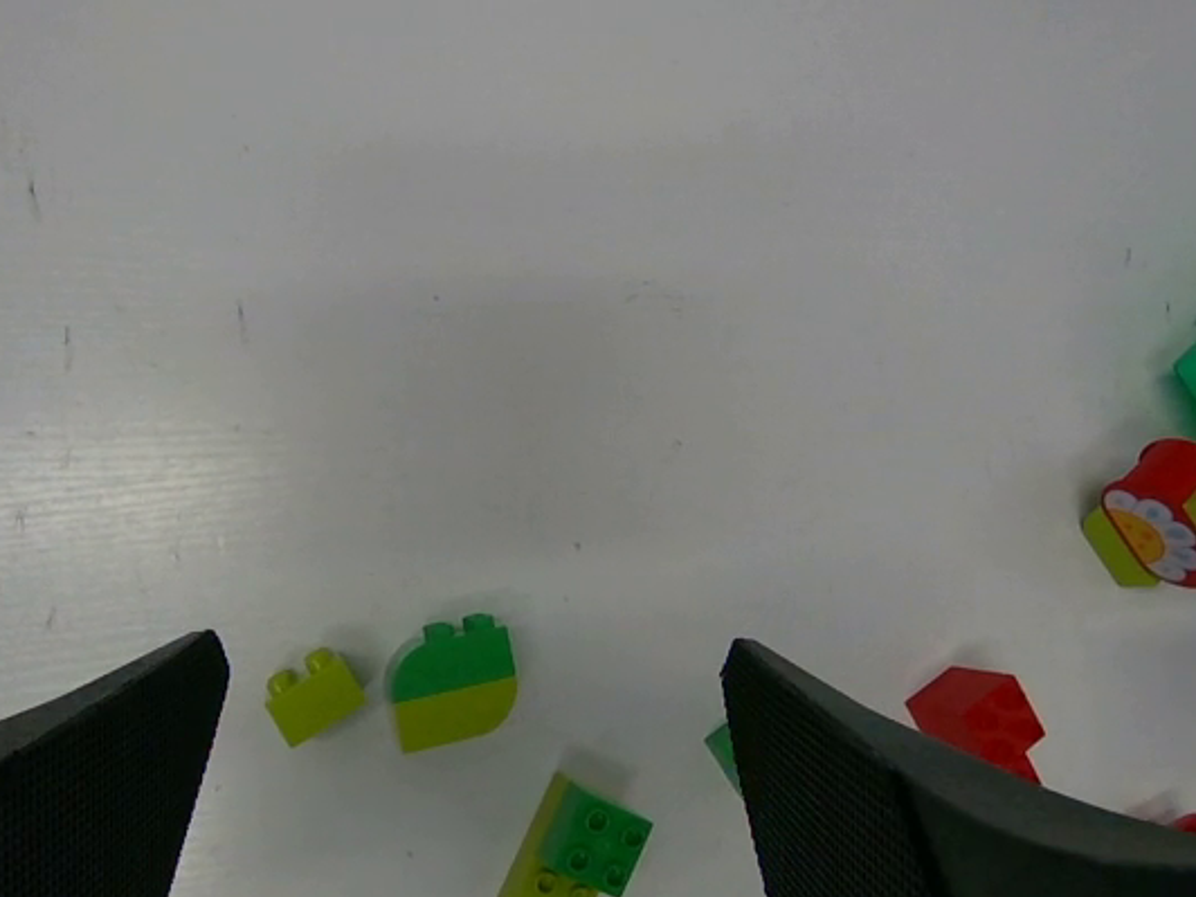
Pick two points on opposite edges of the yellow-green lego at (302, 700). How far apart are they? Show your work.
Actual size ~ 3.1 cm
Edge pixels: (272, 718), (350, 672)
Size in pixels = sqrt((350 - 272)**2 + (718 - 672)**2) = 91 px
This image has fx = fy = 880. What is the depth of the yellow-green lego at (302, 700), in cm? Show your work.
Distance = focal length * actual size / size in pixels = 880 * 3.1 / 91 = 30.0 cm
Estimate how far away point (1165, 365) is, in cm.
44.6
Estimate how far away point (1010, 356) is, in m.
0.425
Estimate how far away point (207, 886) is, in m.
0.333
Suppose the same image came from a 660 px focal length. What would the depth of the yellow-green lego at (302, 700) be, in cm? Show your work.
Distance = focal length * actual size / size in pixels = 660 * 3.1 / 91 = 22.5 cm
